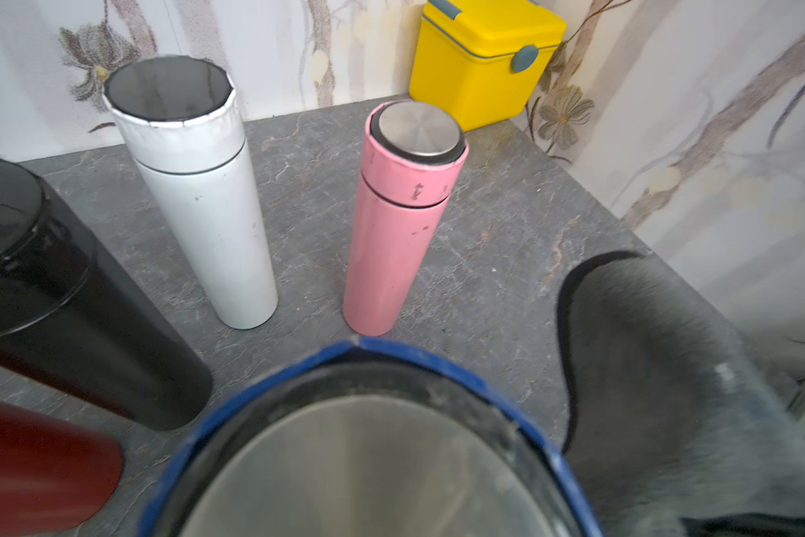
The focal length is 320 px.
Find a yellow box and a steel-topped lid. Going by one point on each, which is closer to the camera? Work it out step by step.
Yellow box: pixel (486, 48), depth ≈ 47.0 cm
Steel-topped lid: pixel (414, 128), depth ≈ 18.6 cm
Compare the depths: 18.6 < 47.0
Answer: steel-topped lid
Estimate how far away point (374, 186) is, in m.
0.195
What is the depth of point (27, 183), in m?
0.124
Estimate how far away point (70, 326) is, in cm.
14.0
